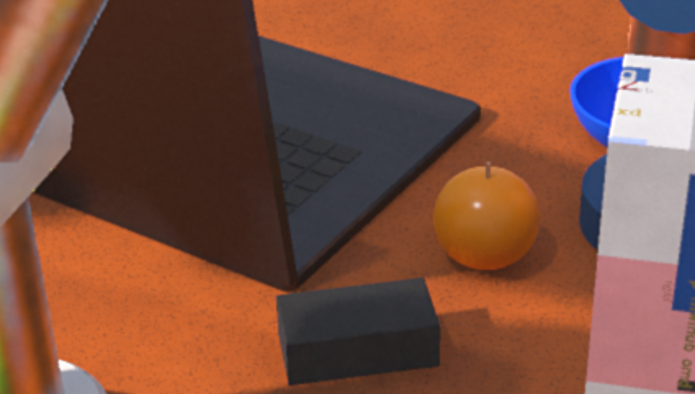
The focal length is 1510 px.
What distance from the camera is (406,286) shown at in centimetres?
83.9

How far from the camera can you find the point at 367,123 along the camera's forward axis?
1015 millimetres

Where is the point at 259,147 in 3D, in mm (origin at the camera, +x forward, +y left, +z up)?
(814, 47, 26)

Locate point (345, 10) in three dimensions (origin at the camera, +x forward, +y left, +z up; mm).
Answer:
(1174, 1, 144)

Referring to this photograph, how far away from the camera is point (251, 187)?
2.755ft

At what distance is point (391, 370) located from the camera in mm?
823

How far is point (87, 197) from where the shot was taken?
0.942 metres

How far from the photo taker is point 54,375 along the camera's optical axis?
73.1cm

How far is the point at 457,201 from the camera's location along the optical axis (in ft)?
2.859

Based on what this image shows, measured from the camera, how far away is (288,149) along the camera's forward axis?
38.96 inches

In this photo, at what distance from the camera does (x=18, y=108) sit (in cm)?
61.0
